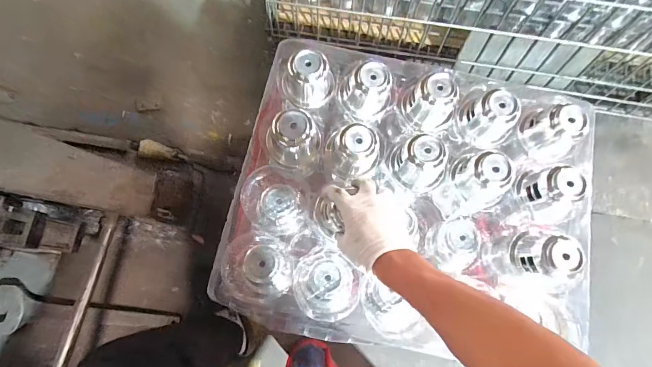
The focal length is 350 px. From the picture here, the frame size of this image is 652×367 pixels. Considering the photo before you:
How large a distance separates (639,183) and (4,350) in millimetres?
1797

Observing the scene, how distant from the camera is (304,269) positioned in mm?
565

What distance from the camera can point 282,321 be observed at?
0.52 meters

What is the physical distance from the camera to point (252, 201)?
58.8cm

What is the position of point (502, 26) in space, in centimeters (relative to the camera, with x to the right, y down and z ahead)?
(44.7, -39.7, 88.6)

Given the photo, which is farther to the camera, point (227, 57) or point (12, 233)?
point (227, 57)

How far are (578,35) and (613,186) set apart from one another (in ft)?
1.45

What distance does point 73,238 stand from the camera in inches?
26.97

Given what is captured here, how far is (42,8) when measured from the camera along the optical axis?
46.05 inches

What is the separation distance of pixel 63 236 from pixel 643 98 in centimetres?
152.4

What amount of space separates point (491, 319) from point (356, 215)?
0.623 ft

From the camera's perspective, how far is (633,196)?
3.324 ft

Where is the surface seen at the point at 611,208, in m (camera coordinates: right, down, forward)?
(0.825, 0.073, 1.011)

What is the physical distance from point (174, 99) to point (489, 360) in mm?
1050

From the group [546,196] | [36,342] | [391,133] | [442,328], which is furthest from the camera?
[36,342]

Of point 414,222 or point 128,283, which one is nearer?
point 414,222

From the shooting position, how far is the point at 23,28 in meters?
1.15

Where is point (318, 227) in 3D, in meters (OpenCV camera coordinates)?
(-0.013, 0.071, 0.561)

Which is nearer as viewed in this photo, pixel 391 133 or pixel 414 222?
pixel 414 222

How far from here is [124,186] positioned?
0.71m

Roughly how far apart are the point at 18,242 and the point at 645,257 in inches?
56.77

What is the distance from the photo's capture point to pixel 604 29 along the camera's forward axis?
87.5 cm

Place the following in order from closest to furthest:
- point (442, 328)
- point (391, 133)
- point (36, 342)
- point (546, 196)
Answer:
point (442, 328) → point (546, 196) → point (391, 133) → point (36, 342)
